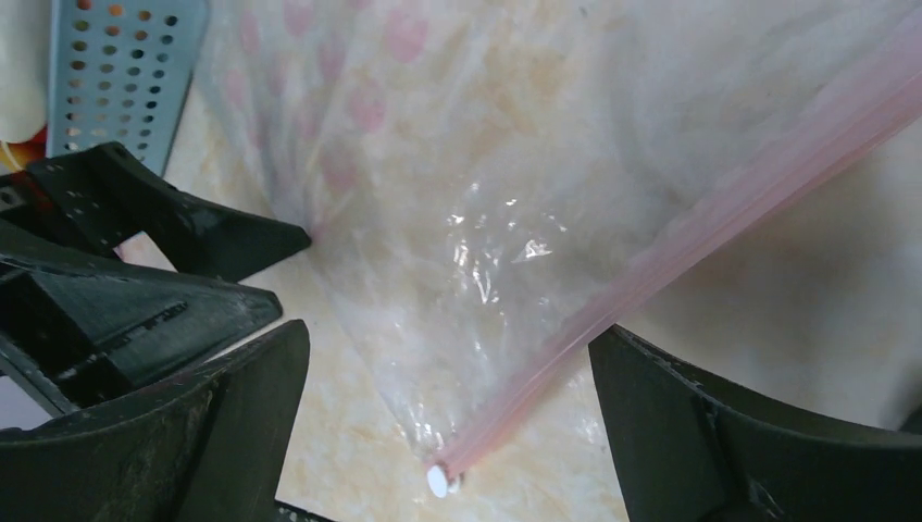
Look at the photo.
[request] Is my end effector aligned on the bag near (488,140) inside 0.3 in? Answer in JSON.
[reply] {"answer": false}
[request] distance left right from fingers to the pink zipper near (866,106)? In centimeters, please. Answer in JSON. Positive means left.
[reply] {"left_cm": -10.3}
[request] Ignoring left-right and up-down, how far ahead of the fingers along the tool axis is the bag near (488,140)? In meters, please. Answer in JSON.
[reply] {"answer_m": 0.078}
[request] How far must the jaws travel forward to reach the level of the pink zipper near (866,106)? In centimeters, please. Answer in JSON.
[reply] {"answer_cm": 2.2}
